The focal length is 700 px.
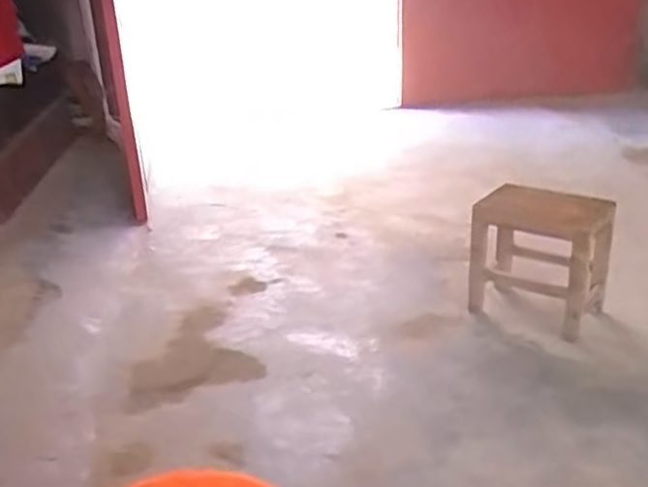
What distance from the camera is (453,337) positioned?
164.1 cm

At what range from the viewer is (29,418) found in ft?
4.875

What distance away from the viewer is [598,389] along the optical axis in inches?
56.55

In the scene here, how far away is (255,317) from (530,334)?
689 millimetres

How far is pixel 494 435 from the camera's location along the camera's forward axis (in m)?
1.331

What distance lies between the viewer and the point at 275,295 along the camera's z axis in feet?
6.234

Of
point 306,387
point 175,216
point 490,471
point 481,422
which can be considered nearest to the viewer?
point 490,471

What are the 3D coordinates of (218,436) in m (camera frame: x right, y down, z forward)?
(-0.214, 0.390, 1.421)

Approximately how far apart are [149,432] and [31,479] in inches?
9.61

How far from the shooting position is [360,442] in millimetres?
1341

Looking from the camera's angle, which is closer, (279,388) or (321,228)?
(279,388)

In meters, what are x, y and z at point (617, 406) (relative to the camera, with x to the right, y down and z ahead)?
(0.583, 0.323, 1.390)

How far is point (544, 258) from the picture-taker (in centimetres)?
170.8

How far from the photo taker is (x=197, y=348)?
1.694 meters

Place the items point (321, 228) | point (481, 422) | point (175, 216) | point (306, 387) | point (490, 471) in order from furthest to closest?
point (175, 216), point (321, 228), point (306, 387), point (481, 422), point (490, 471)

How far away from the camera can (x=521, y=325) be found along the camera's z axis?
1720mm

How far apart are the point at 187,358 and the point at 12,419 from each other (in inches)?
15.42

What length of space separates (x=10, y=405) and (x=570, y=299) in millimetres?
1259

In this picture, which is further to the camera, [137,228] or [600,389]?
[137,228]

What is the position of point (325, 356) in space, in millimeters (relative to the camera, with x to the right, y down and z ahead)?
(4, 260, 1611)

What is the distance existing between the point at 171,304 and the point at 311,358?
1.571 feet

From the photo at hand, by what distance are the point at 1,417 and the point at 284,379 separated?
0.603 metres

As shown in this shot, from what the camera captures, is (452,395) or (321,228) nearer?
(452,395)
